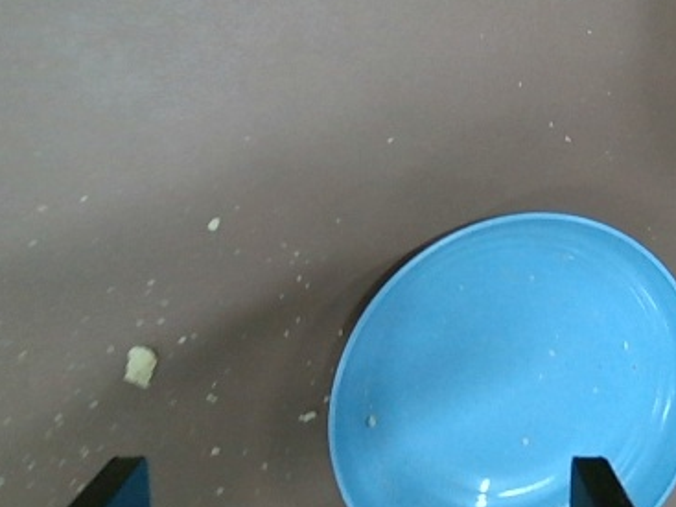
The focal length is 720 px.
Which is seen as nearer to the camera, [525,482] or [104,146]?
[104,146]

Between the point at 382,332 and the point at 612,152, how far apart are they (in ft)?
0.494

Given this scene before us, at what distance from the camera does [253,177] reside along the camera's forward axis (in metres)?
0.338

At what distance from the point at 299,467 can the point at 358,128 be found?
172mm

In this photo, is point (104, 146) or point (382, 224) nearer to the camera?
point (104, 146)

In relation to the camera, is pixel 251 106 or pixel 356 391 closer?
pixel 251 106

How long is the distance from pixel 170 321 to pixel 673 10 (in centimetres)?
29.6

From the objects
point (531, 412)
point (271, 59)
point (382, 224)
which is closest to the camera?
point (271, 59)

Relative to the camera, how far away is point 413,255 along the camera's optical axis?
1.163 ft

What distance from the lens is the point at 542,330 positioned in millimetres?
364

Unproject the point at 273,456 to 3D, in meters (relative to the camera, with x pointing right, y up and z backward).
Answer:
(-0.031, -0.100, -0.368)

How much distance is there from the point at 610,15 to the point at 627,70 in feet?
0.097

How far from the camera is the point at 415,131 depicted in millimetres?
342

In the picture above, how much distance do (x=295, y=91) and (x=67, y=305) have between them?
0.143 metres

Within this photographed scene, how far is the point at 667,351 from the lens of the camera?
36.7 centimetres

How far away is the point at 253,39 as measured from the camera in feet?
1.067

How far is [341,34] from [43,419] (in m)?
0.227

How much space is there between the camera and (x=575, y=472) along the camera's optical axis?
0.464 feet

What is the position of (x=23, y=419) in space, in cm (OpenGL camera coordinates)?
(-14.4, -7.6, -34.9)

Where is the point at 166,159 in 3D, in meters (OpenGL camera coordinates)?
(-0.077, 0.043, -0.332)

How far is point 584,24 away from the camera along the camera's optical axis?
34.1 centimetres

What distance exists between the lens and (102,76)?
12.67 inches

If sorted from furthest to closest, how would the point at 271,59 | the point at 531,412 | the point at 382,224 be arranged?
the point at 531,412 → the point at 382,224 → the point at 271,59
